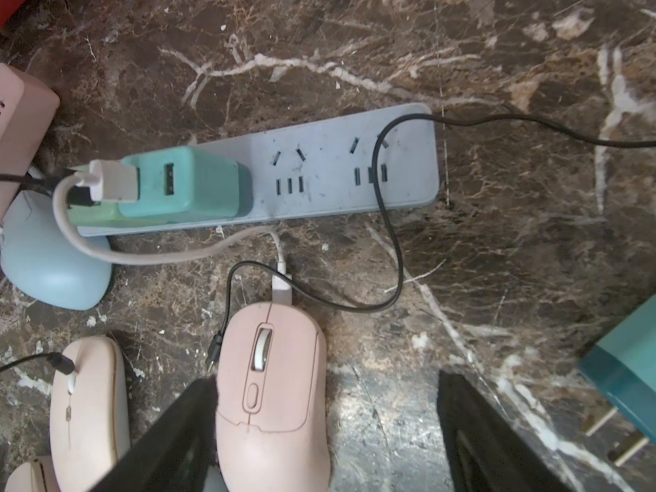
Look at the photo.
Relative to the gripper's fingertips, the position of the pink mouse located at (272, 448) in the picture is lower.
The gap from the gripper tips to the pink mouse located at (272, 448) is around 0.09 meters.
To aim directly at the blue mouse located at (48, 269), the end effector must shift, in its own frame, down.
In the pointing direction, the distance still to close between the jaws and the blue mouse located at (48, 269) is 0.11 meters.
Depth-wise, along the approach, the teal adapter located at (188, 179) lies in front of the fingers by 0.06 meters.
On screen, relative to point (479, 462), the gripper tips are higher.
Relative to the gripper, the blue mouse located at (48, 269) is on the left.
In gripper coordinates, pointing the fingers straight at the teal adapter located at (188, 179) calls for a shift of 0.06 meters left and 0.04 meters up.
